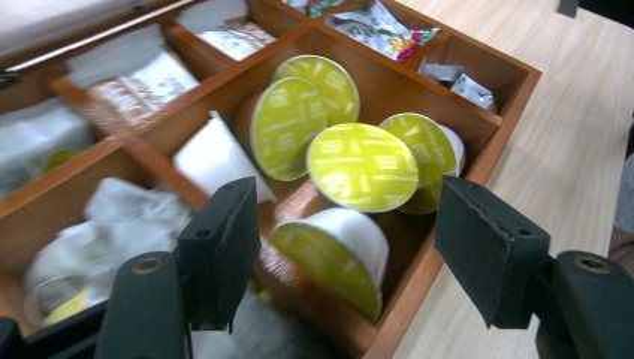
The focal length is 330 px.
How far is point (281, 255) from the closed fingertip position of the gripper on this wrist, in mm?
29

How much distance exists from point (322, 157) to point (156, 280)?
0.331 ft

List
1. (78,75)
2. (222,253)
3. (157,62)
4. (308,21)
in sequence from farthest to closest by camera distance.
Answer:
(308,21) > (157,62) > (78,75) > (222,253)

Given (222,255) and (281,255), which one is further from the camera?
(281,255)

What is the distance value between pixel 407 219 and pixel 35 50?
199 mm

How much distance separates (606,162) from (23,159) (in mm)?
340

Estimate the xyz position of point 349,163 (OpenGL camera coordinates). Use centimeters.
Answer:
(1.5, 0.8, -15.3)

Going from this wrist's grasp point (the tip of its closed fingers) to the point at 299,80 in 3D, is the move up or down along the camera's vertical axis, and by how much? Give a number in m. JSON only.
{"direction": "up", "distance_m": 0.058}

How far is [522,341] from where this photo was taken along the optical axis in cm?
15.7

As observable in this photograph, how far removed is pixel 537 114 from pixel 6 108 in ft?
1.085

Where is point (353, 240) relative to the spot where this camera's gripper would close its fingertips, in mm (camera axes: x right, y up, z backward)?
(4, -14, -5)

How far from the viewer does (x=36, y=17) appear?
14.4 cm

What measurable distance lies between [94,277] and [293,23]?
0.172m

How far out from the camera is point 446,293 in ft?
0.543

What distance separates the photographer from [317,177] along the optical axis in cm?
14.7

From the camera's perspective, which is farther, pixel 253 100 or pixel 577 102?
pixel 577 102

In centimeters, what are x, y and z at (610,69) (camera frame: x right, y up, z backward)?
(27.8, 10.5, -30.6)

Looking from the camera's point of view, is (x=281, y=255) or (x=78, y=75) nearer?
(x=281, y=255)

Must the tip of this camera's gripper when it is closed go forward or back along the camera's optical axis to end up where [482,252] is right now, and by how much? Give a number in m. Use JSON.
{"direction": "back", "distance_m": 0.045}

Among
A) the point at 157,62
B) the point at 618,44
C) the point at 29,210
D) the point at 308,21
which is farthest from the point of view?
the point at 618,44

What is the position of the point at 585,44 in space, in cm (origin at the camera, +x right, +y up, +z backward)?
(27.4, 13.9, -33.0)

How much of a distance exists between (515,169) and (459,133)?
7.1cm

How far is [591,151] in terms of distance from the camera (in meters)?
0.235

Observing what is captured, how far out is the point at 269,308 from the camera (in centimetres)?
11.6

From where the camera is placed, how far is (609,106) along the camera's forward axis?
10.65 inches

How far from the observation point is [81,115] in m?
0.143

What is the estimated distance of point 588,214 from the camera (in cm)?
20.2
